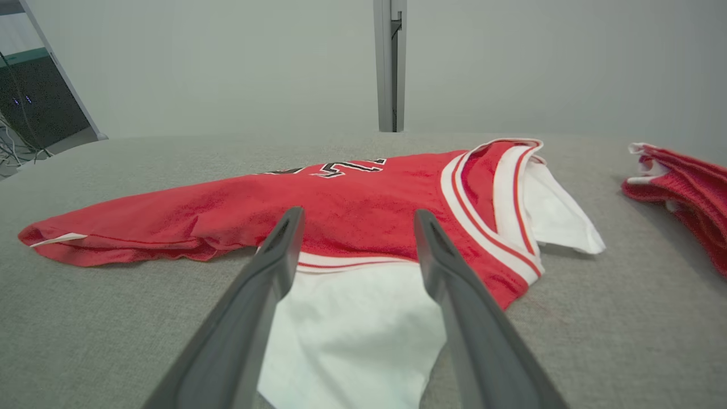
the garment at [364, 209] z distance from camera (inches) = 7.9
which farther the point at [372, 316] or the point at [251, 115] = point at [251, 115]
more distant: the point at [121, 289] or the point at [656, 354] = point at [121, 289]
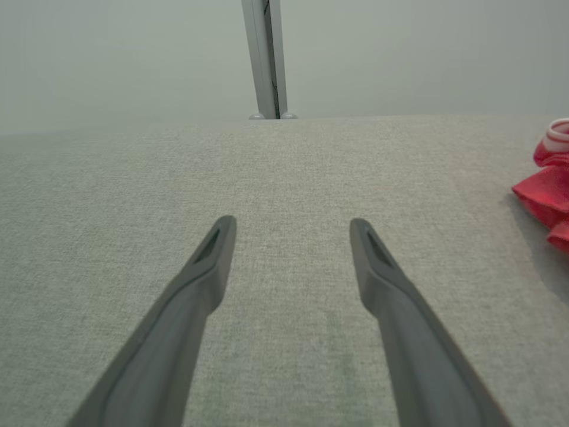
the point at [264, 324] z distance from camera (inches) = 5.7
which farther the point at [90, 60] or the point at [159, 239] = point at [90, 60]
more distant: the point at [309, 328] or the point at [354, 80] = point at [354, 80]
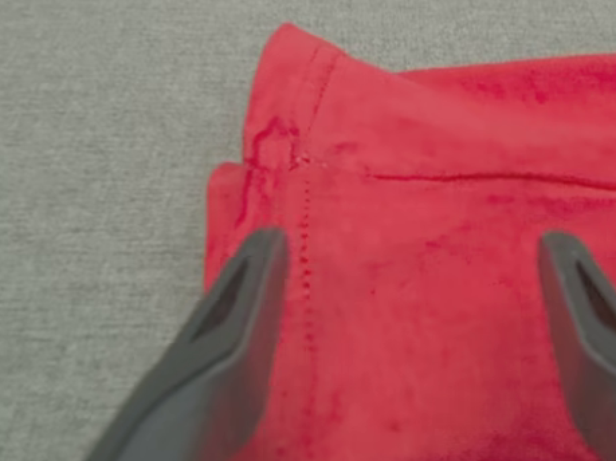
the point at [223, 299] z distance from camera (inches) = 3.6
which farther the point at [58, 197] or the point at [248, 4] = point at [248, 4]
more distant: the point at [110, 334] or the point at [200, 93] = point at [200, 93]
